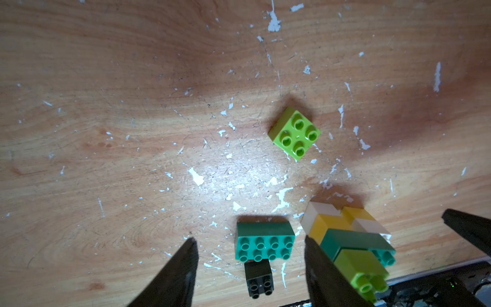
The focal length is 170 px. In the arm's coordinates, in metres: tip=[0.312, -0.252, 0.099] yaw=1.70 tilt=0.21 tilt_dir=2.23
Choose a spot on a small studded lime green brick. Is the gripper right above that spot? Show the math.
Small studded lime green brick: at (294, 133)
Spot straight below the gripper: (233, 172)
Offset right in the picture ≈ 0.051 m
Offset up in the picture ≈ 0.041 m
Picture right, in the arm's axes = (cos(yaw), sin(yaw)) = (cos(1.70), sin(1.70)) = (-0.129, 0.992)
Picture up, in the arm's axes = (-sin(yaw), cos(yaw)) = (-0.992, -0.129)
Move = offset right * picture right + offset up * picture up = 0.051 * (-0.129, 0.992) + 0.041 * (-0.992, -0.129) = (-0.047, 0.045) m
New position = tip + move = (0.312, -0.252) + (-0.047, 0.045) = (0.265, -0.207) m
Length of the move = sqrt((-0.047)^2 + 0.045^2) = 0.065 m
Lined up (within 0.02 m)? 0.065 >= 0.02, so no
